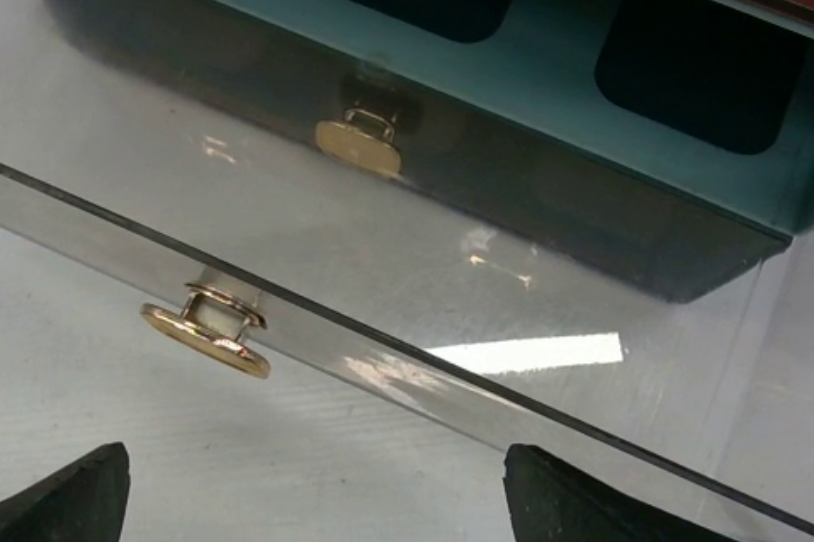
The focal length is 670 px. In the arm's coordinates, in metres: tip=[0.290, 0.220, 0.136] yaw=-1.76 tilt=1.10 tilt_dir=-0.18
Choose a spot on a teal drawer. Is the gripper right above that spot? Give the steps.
Teal drawer: pixel (415, 102)
Going straight down, the gripper lands at: (324, 500)
Gap right in the image ~ 0.039 m
Gap up in the image ~ 0.147 m
Image right, in the arm's axes = (cos(yaw), sin(yaw)) = (cos(-1.76), sin(-1.76)) = (-0.188, -0.982)
Image up, in the arm's axes = (-sin(yaw), cos(yaw)) = (0.982, -0.188)
Move = gap right * image right + gap up * image up = 0.039 * (-0.188, -0.982) + 0.147 * (0.982, -0.188) = (0.137, -0.066) m
Goal = tip + move = (0.290, 0.220) + (0.137, -0.066) = (0.427, 0.154) m
Length of the move = sqrt(0.137**2 + (-0.066)**2) = 0.152 m
Lined up (within 0.02 m)? 0.152 >= 0.02, so no
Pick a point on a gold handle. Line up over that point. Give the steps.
Gold handle: pixel (208, 327)
Going straight down, the gripper lands at: (324, 500)
Gap right in the image ~ -0.030 m
Gap up in the image ~ 0.042 m
Image right, in the arm's axes = (cos(yaw), sin(yaw)) = (cos(-1.76), sin(-1.76)) = (-0.188, -0.982)
Image up, in the arm's axes = (-sin(yaw), cos(yaw)) = (0.982, -0.188)
Move = gap right * image right + gap up * image up = -0.030 * (-0.188, -0.982) + 0.042 * (0.982, -0.188) = (0.047, 0.022) m
Goal = tip + move = (0.290, 0.220) + (0.047, 0.022) = (0.337, 0.242) m
Length of the move = sqrt(0.047**2 + 0.022**2) = 0.052 m
Lined up before moving (within 0.02 m)? 0.052 >= 0.02, so no
